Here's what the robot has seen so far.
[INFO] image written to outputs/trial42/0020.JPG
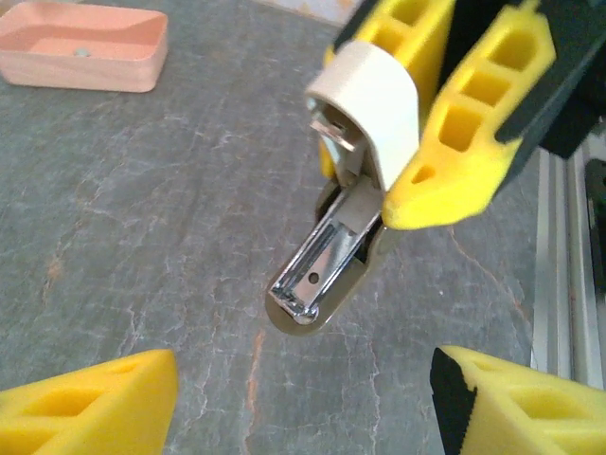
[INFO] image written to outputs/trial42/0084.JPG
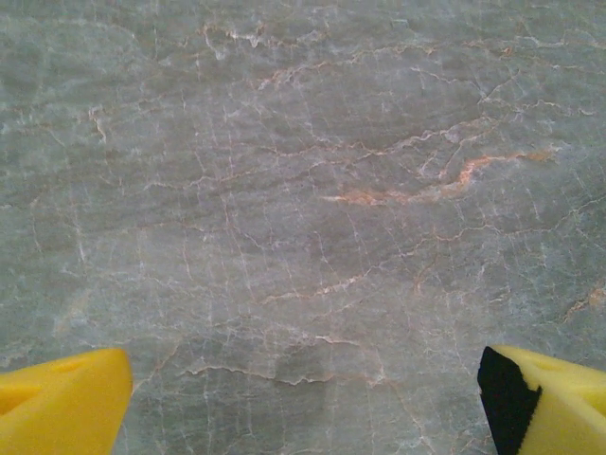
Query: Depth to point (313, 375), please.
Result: 7.5 inches
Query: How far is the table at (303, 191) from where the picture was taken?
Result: 8.6 inches
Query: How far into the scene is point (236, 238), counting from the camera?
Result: 8.0 inches
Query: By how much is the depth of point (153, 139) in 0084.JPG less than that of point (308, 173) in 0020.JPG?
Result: 6.8 inches
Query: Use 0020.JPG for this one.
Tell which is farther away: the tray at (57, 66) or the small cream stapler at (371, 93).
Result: the tray
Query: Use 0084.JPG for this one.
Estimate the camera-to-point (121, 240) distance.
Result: 7.5 inches
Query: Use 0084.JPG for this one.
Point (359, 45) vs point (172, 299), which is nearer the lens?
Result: point (172, 299)
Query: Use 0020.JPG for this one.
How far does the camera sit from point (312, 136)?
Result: 16.6 inches
